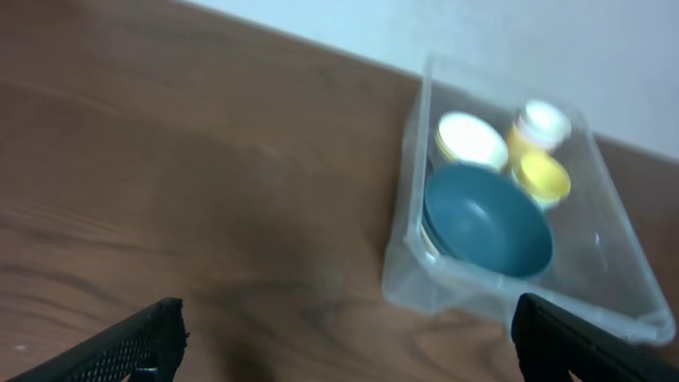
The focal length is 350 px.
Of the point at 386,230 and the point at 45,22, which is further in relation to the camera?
the point at 45,22

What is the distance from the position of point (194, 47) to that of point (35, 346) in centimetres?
50.4

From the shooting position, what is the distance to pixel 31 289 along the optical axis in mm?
323

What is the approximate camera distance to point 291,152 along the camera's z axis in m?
0.52

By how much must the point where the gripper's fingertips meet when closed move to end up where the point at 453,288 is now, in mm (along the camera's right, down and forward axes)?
(117, 67, 264)

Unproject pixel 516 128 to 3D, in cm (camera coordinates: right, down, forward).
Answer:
(27.2, -9.8, 53.6)

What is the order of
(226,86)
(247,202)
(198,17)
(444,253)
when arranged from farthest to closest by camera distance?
(198,17) > (226,86) > (247,202) > (444,253)

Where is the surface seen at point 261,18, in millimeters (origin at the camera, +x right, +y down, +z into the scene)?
(-164, -352, 696)

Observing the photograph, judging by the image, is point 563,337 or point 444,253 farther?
point 444,253

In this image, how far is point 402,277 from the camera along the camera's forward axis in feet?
1.20

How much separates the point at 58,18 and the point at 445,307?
2.441 feet

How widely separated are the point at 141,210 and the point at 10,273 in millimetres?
124

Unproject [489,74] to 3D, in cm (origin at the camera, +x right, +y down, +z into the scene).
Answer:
(23.5, -18.6, 54.5)

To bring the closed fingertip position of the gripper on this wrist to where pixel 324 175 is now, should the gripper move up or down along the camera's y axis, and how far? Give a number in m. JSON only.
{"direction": "up", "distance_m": 0.058}

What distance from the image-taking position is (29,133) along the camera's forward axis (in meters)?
0.42

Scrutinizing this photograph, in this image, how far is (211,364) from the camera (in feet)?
1.07

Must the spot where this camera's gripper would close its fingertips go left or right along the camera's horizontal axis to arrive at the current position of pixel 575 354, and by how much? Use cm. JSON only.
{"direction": "right", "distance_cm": 4.9}

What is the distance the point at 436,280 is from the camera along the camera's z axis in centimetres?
35.0

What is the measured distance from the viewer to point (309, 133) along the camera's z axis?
0.55m

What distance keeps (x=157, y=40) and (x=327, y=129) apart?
13.43 inches

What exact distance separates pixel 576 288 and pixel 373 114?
406mm

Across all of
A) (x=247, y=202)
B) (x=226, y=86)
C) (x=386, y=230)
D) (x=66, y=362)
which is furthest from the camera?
(x=226, y=86)

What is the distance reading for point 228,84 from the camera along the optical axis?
22.65 inches

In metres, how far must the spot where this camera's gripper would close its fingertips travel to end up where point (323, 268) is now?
0.33

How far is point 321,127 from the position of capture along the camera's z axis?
0.57 metres

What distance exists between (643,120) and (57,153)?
1073 mm
